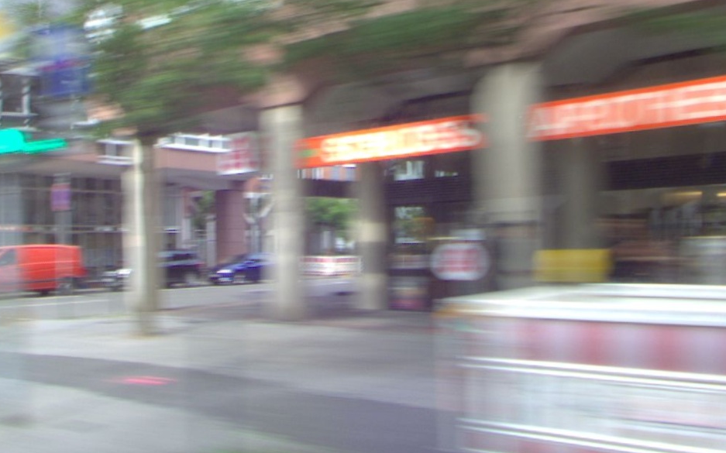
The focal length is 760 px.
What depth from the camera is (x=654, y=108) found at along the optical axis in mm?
10976

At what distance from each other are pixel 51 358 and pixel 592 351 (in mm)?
8241

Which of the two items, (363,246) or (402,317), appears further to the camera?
(363,246)

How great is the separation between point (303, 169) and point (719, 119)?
7535 mm

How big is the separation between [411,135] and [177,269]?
2024cm

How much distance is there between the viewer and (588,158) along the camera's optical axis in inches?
562

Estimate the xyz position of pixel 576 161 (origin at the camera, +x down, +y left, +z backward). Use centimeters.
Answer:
(-113, -388, -1443)

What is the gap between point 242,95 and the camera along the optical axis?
581 inches

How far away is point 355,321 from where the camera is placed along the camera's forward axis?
1507 centimetres

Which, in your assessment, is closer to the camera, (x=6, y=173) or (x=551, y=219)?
(x=6, y=173)

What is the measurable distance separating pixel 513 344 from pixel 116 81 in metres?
9.24

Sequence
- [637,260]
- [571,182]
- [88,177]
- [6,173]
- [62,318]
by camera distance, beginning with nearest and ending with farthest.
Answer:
[6,173]
[637,260]
[571,182]
[62,318]
[88,177]

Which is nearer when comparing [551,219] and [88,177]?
[551,219]

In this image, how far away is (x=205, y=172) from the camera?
35037mm

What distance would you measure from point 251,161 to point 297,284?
147 inches

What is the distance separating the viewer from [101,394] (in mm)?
7975

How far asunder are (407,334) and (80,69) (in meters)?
7.35

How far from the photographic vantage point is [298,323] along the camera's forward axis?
14.9 meters

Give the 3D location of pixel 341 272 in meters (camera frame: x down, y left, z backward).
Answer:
(2.57, 1.29, -43.33)

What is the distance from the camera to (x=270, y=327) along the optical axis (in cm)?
1411

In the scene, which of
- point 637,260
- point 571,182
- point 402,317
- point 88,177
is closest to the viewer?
point 637,260

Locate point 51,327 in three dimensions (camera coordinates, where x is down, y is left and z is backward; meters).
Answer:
(1.95, 6.25, -14.72)

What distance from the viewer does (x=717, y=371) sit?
4246 millimetres
